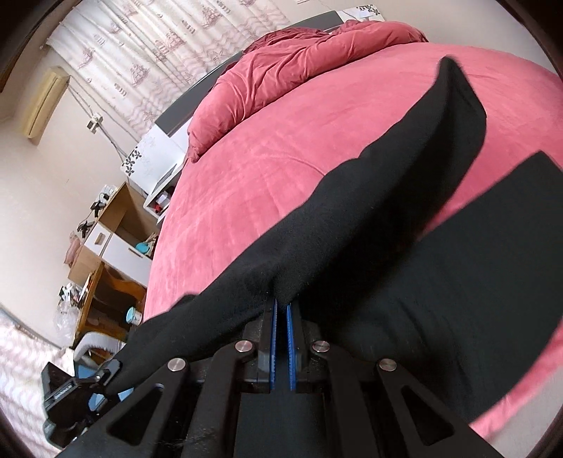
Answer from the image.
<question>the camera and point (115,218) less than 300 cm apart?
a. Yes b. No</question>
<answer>a</answer>
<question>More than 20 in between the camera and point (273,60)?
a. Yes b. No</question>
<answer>a</answer>
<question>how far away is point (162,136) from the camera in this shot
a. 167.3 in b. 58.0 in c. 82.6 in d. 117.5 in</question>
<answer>b</answer>
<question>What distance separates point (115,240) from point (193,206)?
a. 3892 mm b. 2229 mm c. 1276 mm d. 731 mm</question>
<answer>c</answer>
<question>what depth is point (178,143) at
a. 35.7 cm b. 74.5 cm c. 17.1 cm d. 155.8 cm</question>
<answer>d</answer>
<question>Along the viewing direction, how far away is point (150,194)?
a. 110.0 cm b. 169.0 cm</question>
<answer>b</answer>
